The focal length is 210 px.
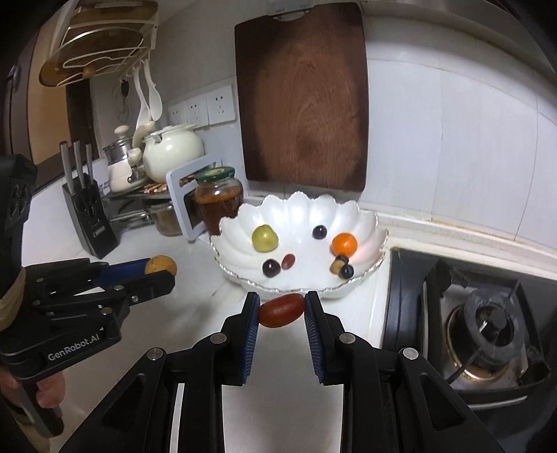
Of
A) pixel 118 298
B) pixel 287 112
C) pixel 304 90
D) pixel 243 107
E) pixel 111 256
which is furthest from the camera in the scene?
pixel 111 256

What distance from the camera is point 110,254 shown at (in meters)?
0.452

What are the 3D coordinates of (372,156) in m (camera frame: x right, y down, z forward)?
(0.177, -0.162, 0.369)

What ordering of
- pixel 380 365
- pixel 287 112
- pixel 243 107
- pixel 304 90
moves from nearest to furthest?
pixel 380 365 < pixel 304 90 < pixel 287 112 < pixel 243 107

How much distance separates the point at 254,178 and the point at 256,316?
1.367ft

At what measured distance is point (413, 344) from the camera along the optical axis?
209 mm

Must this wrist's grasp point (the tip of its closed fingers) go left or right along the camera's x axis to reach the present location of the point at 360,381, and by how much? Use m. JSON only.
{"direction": "right", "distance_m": 0.023}

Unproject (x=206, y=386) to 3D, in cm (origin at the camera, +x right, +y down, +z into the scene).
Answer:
(-2.3, 4.5, 5.2)

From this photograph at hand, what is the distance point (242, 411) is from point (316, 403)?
79mm

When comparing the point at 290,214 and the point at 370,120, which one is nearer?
the point at 370,120

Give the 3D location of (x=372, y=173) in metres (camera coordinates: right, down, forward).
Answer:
(0.181, -0.132, 0.387)

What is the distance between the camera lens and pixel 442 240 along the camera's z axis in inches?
14.34

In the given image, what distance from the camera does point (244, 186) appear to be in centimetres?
54.4

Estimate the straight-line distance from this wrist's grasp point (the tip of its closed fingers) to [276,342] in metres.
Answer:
0.149

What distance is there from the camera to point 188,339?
252 millimetres

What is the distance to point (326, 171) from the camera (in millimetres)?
396

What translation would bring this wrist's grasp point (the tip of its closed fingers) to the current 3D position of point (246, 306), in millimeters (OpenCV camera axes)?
(-19, -2, -25)

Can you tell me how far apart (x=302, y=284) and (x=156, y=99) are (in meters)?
0.544

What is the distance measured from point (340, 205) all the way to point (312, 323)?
1.201ft

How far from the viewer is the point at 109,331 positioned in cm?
7.3

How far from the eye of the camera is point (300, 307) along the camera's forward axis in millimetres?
119

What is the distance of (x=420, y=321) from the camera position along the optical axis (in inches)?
9.22

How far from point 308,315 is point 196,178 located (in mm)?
367

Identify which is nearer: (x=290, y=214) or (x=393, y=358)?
(x=393, y=358)

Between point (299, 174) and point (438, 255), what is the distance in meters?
0.328

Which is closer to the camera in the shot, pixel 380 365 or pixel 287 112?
pixel 380 365

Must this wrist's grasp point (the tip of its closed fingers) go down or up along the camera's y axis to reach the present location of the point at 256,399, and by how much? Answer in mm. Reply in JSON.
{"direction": "down", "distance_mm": 135}
